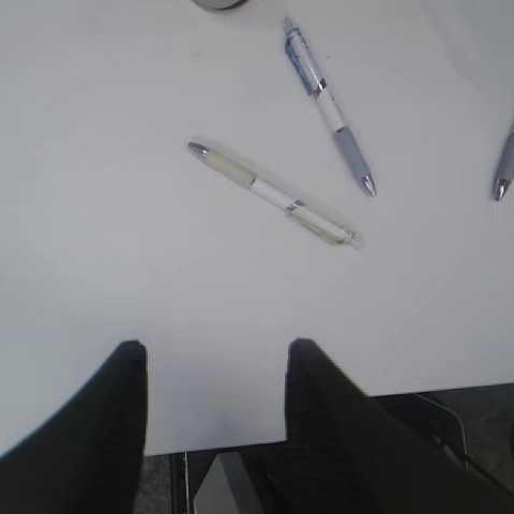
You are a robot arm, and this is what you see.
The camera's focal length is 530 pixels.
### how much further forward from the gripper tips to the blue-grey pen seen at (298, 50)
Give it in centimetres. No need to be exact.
31 centimetres

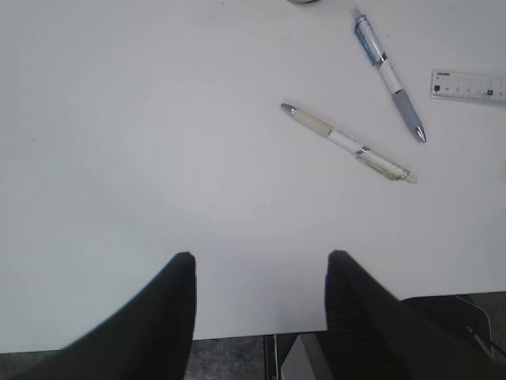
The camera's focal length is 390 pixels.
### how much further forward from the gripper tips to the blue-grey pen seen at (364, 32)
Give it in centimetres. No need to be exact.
31 centimetres

